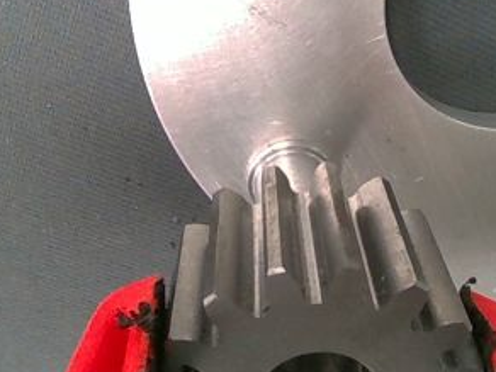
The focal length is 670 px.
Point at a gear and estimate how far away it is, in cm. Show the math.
Pixel: (321, 343)
Edge pixels: (170, 328), (469, 328)
Size in the image = 469 − 170 = 299 px
Actual size ≈ 3.6 cm
Distance = focal length × actual size / size in the image = 670 × 3.6 / 299 = 8.1 cm
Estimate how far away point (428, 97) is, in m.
0.128
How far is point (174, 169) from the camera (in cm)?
13.7
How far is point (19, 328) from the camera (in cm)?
15.8
